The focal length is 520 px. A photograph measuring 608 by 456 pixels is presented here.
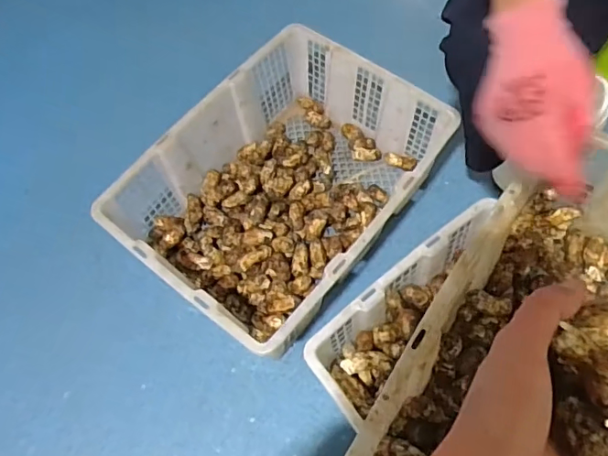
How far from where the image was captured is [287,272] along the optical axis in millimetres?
854

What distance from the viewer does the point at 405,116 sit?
2.900 ft

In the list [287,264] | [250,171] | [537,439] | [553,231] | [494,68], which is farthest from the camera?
[250,171]

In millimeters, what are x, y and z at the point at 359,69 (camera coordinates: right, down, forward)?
(97, -278, 904)

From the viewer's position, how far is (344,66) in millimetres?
925

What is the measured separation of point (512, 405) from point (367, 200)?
67.8 cm

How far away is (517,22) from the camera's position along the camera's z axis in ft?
1.433

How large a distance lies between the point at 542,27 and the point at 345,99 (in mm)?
575

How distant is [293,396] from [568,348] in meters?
0.605

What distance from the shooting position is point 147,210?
88.4 centimetres

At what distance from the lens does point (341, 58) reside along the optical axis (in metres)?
0.919

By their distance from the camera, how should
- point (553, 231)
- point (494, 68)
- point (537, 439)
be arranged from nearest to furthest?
point (537, 439) < point (494, 68) < point (553, 231)

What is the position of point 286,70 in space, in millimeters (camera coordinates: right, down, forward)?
(-34, -301, 992)

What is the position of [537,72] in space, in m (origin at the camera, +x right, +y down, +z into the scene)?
(0.188, -0.125, 0.412)

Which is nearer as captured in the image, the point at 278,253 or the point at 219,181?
the point at 278,253

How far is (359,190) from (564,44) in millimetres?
531

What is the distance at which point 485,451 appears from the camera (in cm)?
24.5

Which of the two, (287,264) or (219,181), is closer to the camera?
(287,264)

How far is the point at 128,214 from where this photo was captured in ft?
2.776

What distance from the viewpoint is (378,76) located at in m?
0.887

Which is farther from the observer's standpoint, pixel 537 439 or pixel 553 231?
pixel 553 231

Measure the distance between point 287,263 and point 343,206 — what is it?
14.7cm

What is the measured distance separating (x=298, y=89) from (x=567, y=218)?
58.0 centimetres
